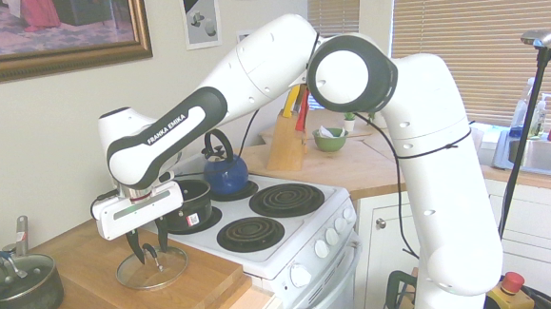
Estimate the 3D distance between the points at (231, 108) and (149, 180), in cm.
19.4
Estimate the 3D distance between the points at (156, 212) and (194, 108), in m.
0.336
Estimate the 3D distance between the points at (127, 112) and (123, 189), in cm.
15.9
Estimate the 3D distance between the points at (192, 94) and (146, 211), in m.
0.338
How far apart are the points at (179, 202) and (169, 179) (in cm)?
7.4
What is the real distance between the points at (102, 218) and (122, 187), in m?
0.074
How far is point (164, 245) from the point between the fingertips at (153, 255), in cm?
3.3
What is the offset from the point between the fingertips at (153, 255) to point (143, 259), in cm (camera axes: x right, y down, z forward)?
-1.7, 0.3, -2.9
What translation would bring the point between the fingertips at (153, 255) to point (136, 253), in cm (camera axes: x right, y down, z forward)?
-3.0, -1.1, -3.8
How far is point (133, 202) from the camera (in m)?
0.822
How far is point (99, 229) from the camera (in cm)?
79.8
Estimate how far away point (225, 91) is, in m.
0.608
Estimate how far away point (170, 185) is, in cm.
86.8
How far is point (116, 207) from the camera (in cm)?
79.7
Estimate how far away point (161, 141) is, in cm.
63.6
